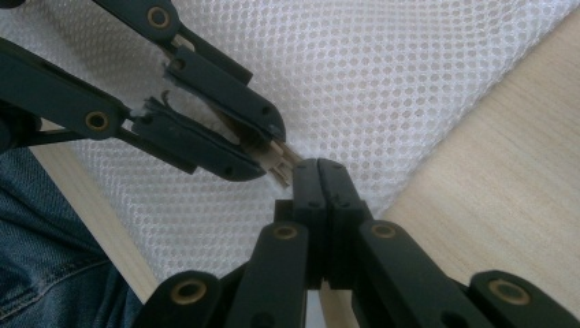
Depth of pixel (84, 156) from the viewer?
Roughly 5.3 in from the viewpoint.
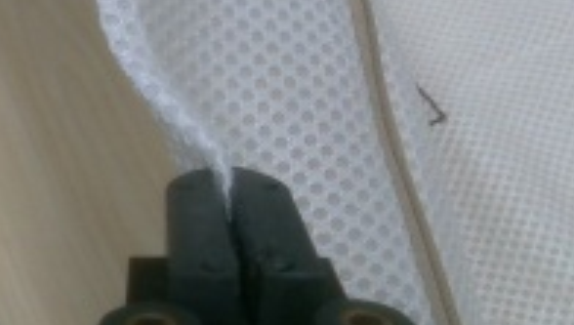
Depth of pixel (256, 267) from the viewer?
Roughly 3.2 in from the viewpoint.
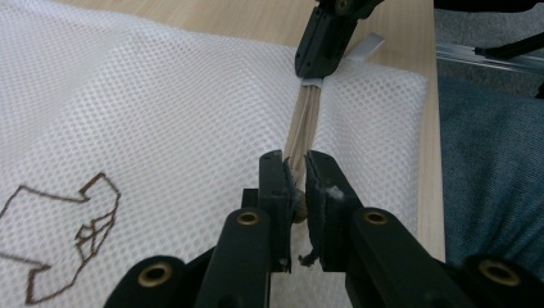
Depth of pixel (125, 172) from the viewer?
Roughly 6.1 in from the viewpoint.
